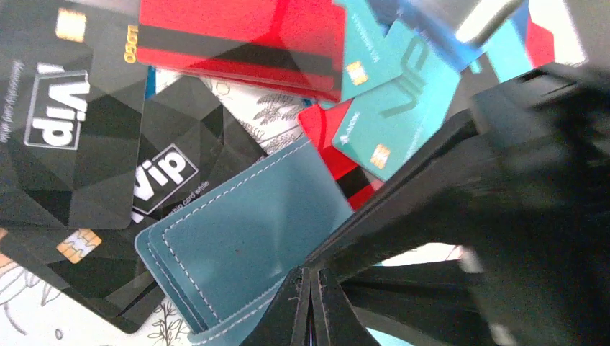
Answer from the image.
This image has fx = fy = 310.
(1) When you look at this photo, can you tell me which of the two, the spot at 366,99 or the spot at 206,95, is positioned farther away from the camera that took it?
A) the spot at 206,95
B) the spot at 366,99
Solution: B
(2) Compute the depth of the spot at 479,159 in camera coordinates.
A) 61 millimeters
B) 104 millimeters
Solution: A
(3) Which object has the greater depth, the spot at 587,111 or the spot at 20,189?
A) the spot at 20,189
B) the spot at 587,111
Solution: A
